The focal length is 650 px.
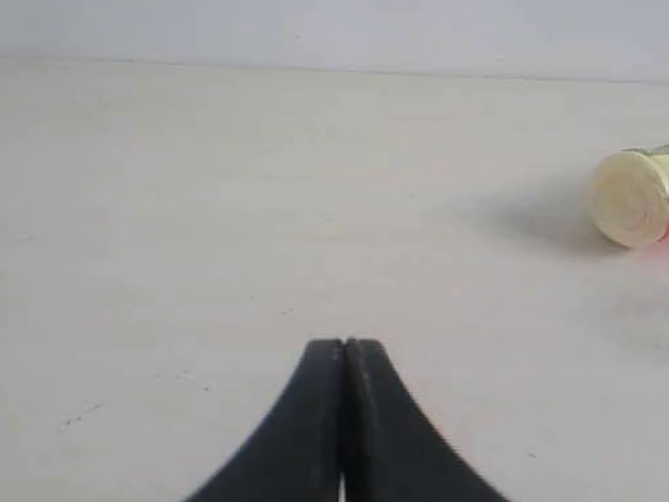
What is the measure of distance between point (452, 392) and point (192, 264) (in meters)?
0.18

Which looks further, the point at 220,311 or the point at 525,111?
the point at 525,111

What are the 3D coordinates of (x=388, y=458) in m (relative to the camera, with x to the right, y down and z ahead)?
(0.006, 0.025, 0.080)

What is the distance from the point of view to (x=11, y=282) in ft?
1.29

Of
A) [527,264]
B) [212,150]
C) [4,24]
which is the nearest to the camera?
[527,264]

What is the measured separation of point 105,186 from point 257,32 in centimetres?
23.7

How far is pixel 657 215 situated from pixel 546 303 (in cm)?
9.1

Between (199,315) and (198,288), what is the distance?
0.077ft

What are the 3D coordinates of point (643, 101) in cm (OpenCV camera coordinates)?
(29.4, -14.3, 61.5)

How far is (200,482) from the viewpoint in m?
0.30

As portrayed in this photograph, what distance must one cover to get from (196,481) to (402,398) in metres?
0.23

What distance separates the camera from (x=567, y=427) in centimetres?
32.2

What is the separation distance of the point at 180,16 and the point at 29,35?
15.0 cm

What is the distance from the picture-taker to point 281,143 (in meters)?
0.53

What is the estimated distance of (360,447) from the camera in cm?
8.7

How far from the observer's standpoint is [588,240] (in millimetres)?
440

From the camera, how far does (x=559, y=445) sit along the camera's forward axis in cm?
31.4

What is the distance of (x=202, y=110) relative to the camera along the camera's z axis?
57.4cm

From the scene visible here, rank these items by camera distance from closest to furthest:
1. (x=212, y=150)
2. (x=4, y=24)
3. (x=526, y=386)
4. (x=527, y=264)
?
1. (x=526, y=386)
2. (x=527, y=264)
3. (x=212, y=150)
4. (x=4, y=24)

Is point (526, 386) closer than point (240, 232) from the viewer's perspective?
Yes

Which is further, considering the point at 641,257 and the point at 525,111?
the point at 525,111

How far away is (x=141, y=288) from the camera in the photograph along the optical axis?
0.39 metres

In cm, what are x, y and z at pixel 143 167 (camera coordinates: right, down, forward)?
(-14.6, -6.4, 49.9)
